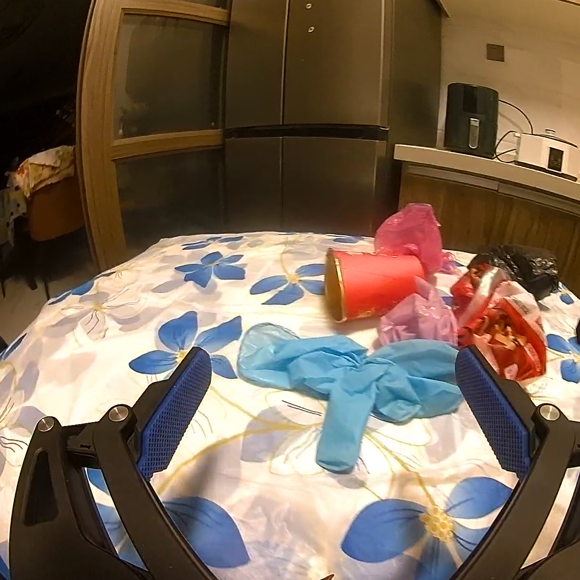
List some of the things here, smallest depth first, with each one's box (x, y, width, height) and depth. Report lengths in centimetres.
- blue plastic bag: [237, 323, 226, 150]; 17.9 cm
- red plastic snack bag: [451, 268, 95, 113]; 18.9 cm
- pink plastic bag: [378, 277, 80, 69]; 20.2 cm
- red paper cup: [325, 249, 99, 73]; 24.6 cm
- black plastic bag: [468, 245, 91, 55]; 26.8 cm
- pink plastic bag: [374, 203, 79, 72]; 34.3 cm
- white rice cooker: [514, 129, 66, 52]; 79.5 cm
- black air fryer: [444, 83, 55, 75]; 94.5 cm

